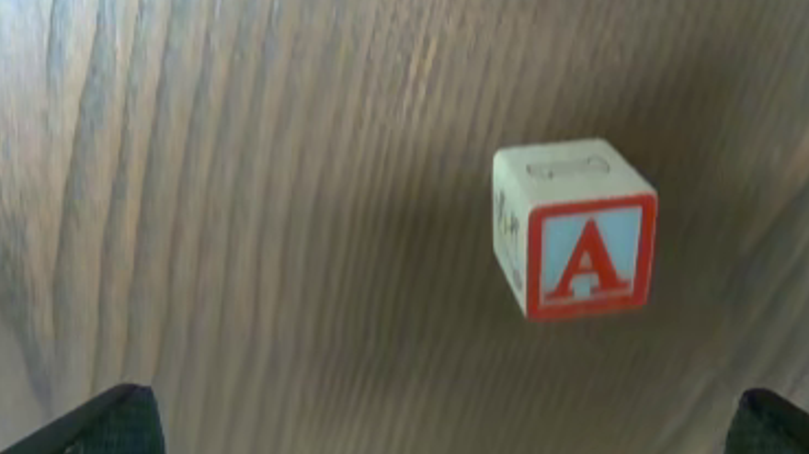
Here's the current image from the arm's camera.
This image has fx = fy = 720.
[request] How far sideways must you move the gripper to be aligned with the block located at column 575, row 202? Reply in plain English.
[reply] For the block located at column 575, row 202: 3 cm to the right.
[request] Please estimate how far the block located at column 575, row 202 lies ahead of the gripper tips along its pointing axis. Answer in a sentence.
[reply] I'd say 6 cm.
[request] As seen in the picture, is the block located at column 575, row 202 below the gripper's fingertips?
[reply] No.
